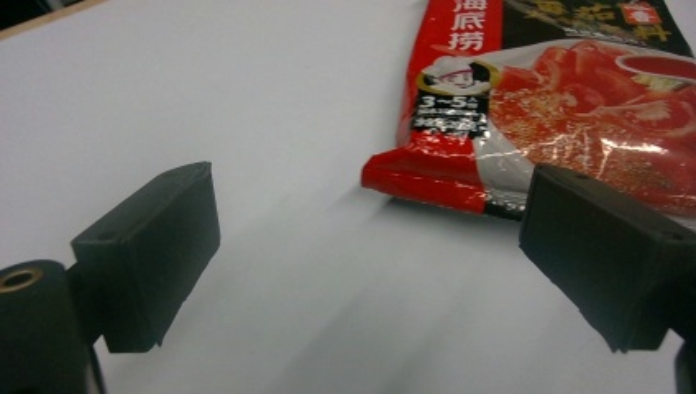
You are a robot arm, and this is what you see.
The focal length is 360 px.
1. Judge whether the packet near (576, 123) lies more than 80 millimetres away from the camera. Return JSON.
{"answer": true}
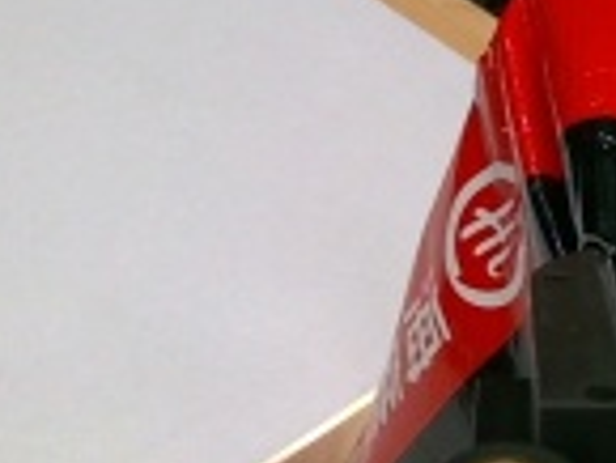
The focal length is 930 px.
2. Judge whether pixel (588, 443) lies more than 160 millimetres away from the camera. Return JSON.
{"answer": false}
